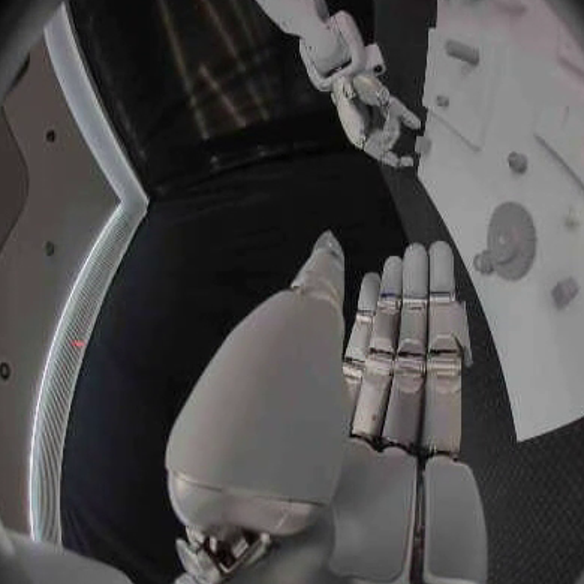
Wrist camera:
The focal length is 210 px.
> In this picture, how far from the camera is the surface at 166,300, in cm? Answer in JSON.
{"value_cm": 87.5}
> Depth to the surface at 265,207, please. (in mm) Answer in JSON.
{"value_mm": 1048}
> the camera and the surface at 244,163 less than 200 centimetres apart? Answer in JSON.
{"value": true}
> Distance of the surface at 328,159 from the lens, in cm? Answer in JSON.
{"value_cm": 120.1}
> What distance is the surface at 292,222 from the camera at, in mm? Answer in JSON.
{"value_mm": 941}
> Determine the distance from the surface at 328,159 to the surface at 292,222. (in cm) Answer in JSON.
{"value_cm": 54.4}
